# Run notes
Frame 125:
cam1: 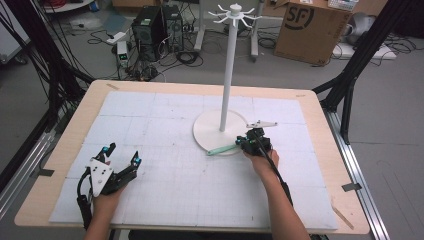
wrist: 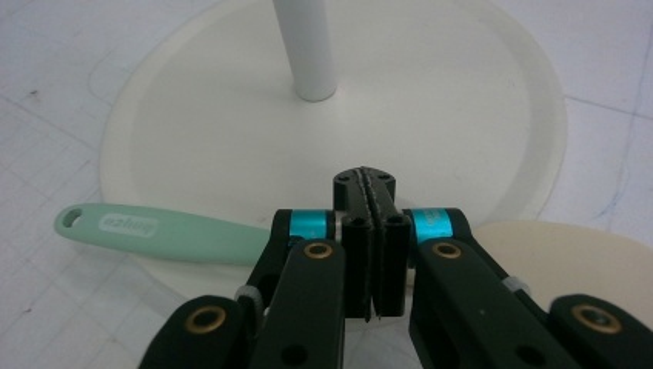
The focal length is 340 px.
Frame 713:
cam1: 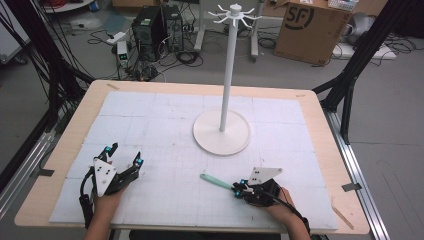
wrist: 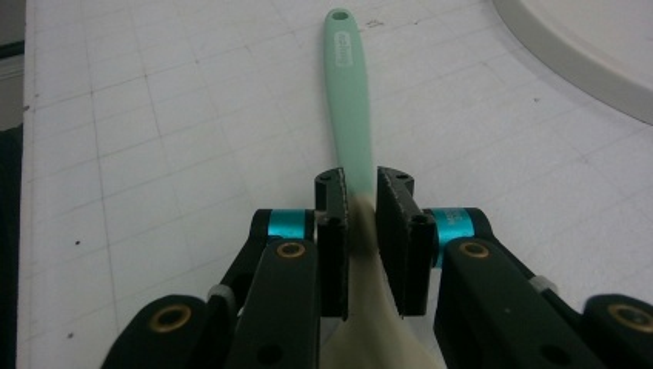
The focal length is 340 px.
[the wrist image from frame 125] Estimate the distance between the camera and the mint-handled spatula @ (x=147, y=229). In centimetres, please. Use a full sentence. The mint-handled spatula @ (x=147, y=229) lies at roughly 12.1 cm from the camera.
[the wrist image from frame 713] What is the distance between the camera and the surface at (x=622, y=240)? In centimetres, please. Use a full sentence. In camera coordinates, the surface at (x=622, y=240) has a depth of 10.8 cm.
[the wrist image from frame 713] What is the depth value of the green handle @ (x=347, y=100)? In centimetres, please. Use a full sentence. The green handle @ (x=347, y=100) has a depth from the camera of 13.5 cm.
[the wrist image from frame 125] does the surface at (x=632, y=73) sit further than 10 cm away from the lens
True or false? True.
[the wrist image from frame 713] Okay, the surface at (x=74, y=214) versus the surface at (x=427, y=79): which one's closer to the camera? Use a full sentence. Out of the surface at (x=74, y=214) and the surface at (x=427, y=79), closest to the camera is the surface at (x=74, y=214).
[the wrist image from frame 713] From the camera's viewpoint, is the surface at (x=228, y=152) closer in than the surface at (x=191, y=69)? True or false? True.
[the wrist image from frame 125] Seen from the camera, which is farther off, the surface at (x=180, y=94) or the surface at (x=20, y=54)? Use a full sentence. In terms of distance to the camera, between the surface at (x=180, y=94) and the surface at (x=20, y=54) the larger belongs to the surface at (x=20, y=54).
